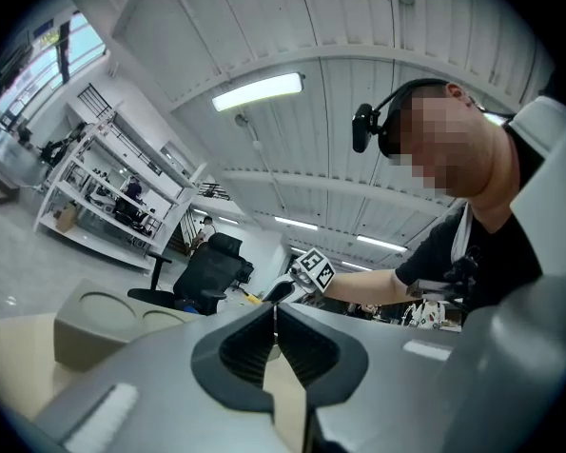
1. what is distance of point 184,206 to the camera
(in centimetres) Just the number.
251.5
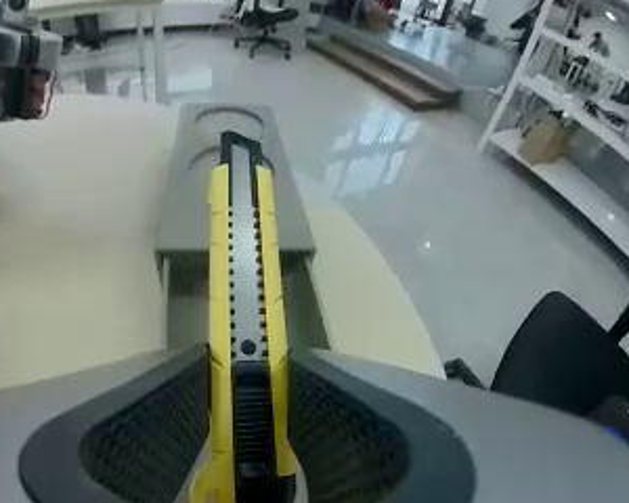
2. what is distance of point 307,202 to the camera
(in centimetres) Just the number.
37.2
